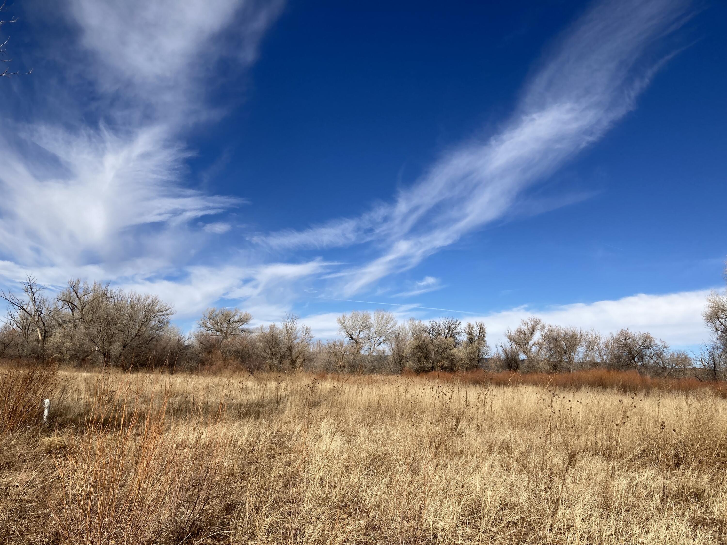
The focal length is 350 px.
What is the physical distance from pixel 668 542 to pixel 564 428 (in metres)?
5.18

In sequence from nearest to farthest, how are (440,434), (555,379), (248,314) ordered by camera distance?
(440,434) → (555,379) → (248,314)

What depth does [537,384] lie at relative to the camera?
1719 centimetres

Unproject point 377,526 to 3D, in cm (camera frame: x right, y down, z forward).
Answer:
(14, 263, 364)

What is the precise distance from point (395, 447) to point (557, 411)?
5.75 metres

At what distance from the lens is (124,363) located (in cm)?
801

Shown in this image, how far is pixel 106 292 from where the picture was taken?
3084 cm

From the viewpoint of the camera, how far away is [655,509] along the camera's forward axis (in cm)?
419

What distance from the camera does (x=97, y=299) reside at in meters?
28.9

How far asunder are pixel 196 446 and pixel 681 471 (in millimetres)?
7320

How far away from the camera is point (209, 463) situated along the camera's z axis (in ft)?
12.8

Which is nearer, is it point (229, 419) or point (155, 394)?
point (229, 419)

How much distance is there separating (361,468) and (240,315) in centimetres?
5257

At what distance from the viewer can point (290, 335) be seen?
33.7m

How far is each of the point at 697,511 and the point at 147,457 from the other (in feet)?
20.2

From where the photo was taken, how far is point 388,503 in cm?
400

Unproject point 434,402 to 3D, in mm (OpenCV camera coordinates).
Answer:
(2045, 3757, 10133)

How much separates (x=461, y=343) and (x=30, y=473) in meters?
43.6

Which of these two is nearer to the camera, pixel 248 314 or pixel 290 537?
pixel 290 537

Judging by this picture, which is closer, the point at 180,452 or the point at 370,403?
the point at 180,452

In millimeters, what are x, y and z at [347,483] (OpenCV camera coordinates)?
(-201, 2673, 4457)

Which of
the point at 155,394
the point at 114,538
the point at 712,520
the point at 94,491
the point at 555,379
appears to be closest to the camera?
the point at 114,538

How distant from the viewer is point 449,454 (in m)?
6.03
